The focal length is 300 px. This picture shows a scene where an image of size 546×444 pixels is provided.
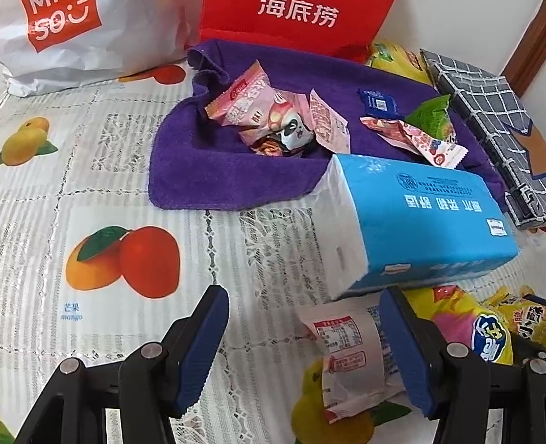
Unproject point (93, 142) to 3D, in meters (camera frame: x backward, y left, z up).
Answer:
(-0.231, 0.166, 0.070)

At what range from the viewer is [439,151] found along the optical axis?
258mm

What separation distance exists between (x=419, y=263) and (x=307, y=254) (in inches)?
3.19

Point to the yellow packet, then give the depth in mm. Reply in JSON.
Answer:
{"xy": [536, 314], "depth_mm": 156}

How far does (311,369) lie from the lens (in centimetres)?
16.6

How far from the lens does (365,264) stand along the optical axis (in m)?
0.154

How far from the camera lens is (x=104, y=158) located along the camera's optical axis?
22.4 cm

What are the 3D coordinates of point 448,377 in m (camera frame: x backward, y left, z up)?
(-0.063, -0.046, -0.043)

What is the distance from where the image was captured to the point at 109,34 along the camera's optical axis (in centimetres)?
23.2

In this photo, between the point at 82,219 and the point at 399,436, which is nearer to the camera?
the point at 399,436

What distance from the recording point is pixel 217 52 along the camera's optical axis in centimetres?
30.0

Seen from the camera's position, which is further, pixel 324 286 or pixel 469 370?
pixel 324 286

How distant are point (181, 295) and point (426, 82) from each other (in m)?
0.459

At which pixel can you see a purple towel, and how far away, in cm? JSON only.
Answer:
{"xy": [211, 173], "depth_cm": 19.9}

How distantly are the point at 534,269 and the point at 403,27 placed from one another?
457 millimetres

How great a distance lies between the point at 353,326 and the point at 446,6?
0.582 meters

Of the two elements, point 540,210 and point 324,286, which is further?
point 540,210

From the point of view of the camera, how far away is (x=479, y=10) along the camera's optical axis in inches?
14.99

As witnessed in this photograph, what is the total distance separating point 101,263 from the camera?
0.175m
